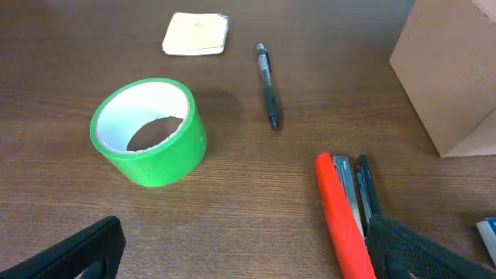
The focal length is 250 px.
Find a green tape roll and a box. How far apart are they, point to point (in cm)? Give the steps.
Green tape roll: at (153, 99), depth ~ 24.6 cm
Box: at (443, 58), depth ~ 21.0 cm
Difference in the image plane ~ 25.9 cm
Depth difference = 24.6 - 21.0 = 3.6 cm
Distance = sqrt(difference in the image plane**2 + depth difference**2) = sqrt(25.9**2 + 3.6**2) = 26.1 cm
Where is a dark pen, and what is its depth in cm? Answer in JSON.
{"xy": [264, 63], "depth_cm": 30.3}
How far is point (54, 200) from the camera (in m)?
0.227
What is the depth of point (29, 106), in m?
0.301
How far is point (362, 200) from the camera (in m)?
0.198
